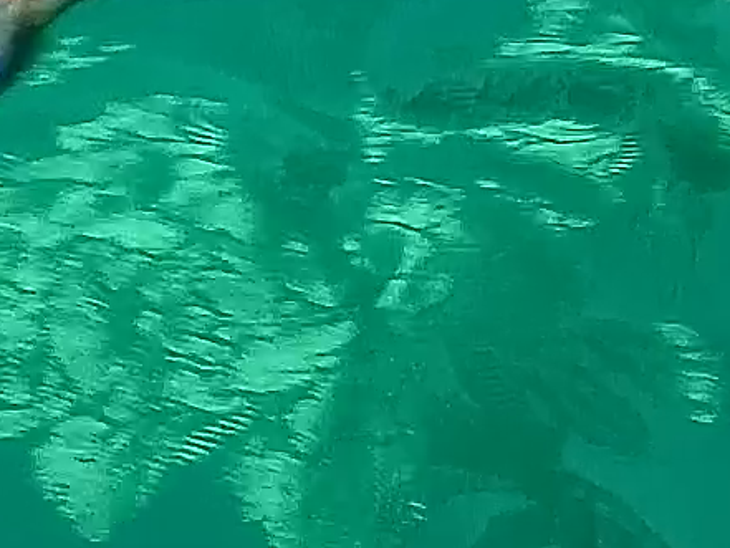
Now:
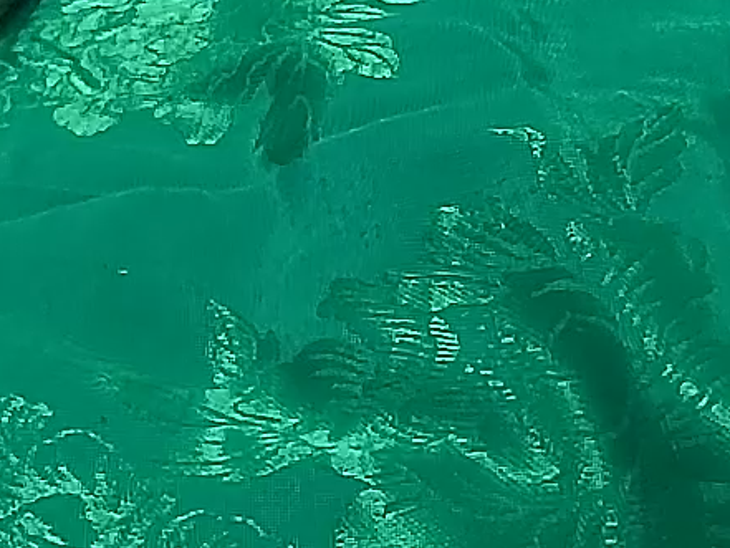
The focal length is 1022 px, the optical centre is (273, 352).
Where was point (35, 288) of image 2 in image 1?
[197, 38]
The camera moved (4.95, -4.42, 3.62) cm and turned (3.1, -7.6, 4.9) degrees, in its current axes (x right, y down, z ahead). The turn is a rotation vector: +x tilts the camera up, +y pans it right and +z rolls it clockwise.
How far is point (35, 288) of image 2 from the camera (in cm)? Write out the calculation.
Match in image 1: (197, 38)
Lens distortion: too large to triangulate
Depth ≈ 18.0 cm
